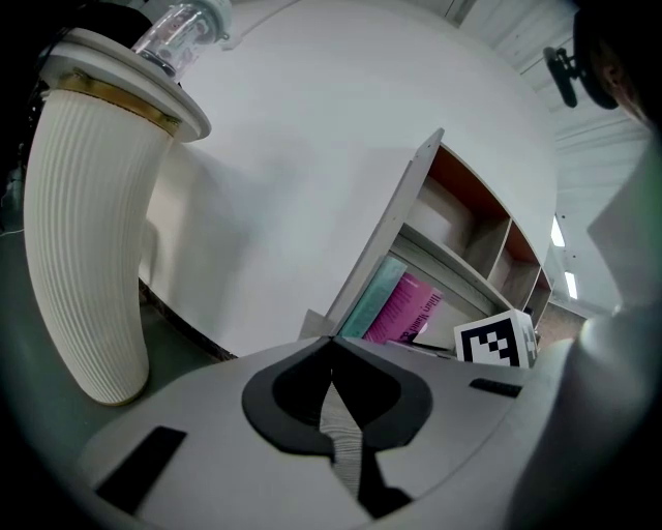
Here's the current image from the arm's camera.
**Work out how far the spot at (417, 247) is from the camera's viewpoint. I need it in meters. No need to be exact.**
About 0.42 m from the camera.

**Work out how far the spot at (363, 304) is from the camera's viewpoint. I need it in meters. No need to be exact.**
About 0.30 m from the camera.

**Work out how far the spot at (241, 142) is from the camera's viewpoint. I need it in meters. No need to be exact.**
About 0.39 m from the camera.

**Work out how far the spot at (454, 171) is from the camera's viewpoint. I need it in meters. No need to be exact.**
About 0.31 m from the camera.

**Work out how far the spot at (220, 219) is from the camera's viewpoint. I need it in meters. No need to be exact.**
About 0.43 m from the camera.

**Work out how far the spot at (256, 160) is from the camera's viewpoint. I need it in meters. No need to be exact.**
About 0.40 m from the camera.

